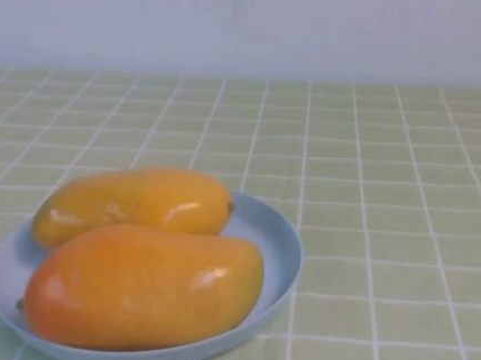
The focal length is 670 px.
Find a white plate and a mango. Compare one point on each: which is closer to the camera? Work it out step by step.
White plate: pixel (255, 221), depth: about 46.6 cm
Mango: pixel (126, 287), depth: about 33.6 cm
Compare the depths: 33.6 < 46.6
Closer: mango
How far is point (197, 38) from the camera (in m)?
0.757
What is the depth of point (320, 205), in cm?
50.7
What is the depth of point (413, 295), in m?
0.418
